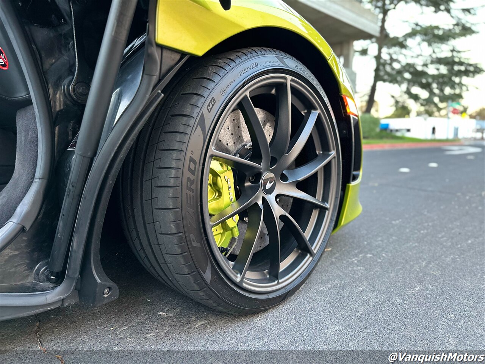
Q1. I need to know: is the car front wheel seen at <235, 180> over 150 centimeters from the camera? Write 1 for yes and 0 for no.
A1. 0

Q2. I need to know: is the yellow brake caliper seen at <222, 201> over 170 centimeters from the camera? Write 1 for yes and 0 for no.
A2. 0

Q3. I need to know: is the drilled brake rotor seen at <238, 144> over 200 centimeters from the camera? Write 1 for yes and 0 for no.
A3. 0

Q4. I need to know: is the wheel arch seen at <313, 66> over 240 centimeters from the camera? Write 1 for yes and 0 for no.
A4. 0

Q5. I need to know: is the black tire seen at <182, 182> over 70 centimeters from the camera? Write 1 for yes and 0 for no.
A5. 1

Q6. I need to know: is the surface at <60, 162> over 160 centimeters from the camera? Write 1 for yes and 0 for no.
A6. 0

